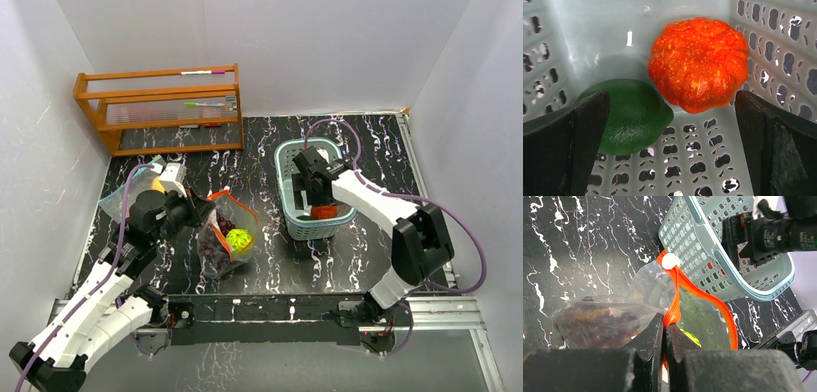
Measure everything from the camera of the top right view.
> Is the smooth dark green fruit located at column 631, row 115 within a radius of 9 centimetres around the gripper fingertips? Return a boolean.
true
> Should the jaws be shifted right to match up with the orange-red fruit located at column 698, row 63? Return a boolean.
true
> Measured only along the gripper's pointing direction, how far away from the fingertips is the orange-red fruit located at column 698, row 63? A rough figure will do.
2 centimetres
